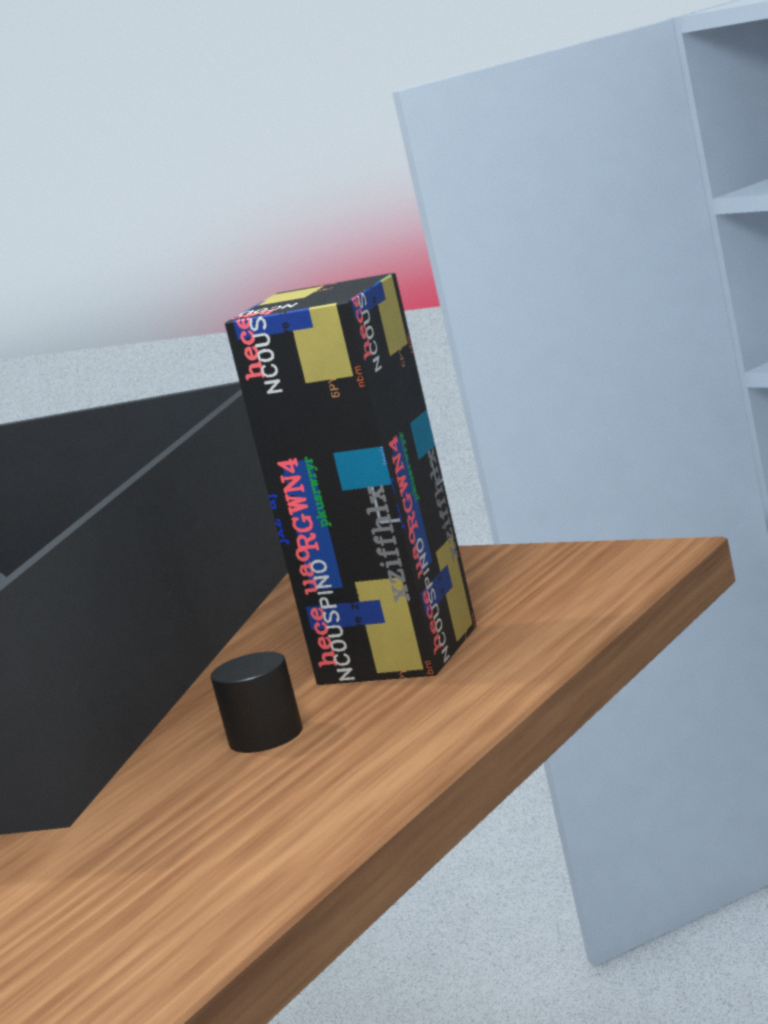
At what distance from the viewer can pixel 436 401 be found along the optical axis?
4.76 metres

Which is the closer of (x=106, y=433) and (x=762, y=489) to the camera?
(x=106, y=433)

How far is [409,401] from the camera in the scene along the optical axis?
1.00 metres

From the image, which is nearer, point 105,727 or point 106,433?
point 105,727

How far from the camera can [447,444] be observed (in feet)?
14.11

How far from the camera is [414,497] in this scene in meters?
0.99

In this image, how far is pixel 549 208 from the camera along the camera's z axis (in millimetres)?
1822

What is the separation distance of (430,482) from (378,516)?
50 mm

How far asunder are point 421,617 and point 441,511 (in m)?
0.07

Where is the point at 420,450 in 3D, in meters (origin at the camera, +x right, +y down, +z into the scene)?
(0.019, -0.032, 1.006)

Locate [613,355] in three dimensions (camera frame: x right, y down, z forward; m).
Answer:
(0.223, -0.152, 1.875)

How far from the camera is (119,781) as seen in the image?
954mm

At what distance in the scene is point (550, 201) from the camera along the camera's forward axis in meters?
1.82

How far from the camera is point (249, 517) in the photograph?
1.19 meters

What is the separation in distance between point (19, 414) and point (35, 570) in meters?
5.16

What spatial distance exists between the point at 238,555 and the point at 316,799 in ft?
1.02

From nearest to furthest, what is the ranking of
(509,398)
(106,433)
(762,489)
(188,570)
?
(188,570) < (106,433) < (509,398) < (762,489)
